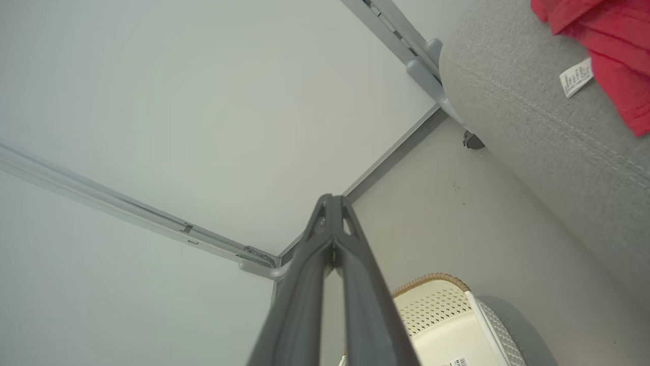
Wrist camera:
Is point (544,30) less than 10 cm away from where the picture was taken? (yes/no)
No
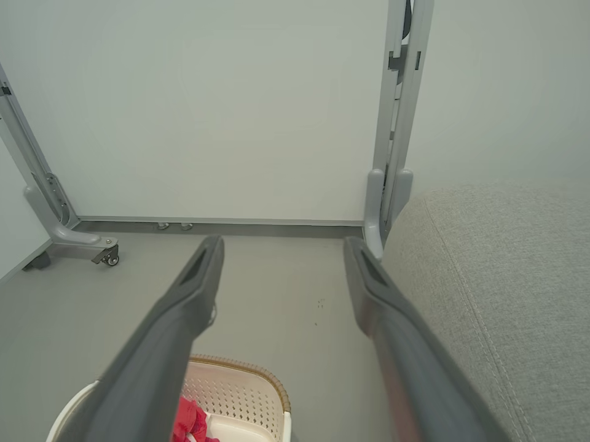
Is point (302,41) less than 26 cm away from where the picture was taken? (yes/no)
No
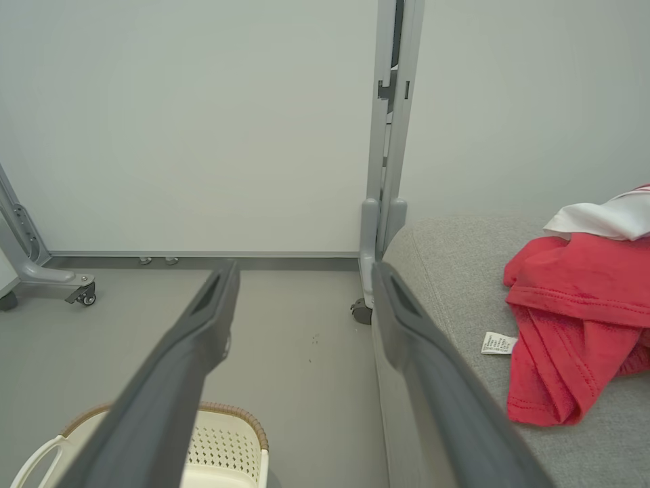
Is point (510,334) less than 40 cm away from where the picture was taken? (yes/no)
Yes
